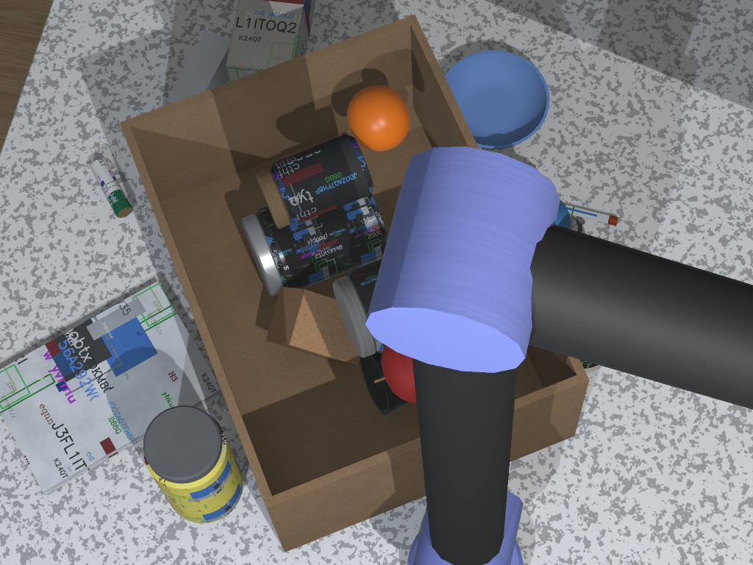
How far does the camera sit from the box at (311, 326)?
1.50m

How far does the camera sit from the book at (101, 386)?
1.57m

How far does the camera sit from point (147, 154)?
1.56m

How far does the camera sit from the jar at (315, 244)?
1.54m

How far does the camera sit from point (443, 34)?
1.72m

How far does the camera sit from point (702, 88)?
1.68m

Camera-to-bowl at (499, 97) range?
1.68m

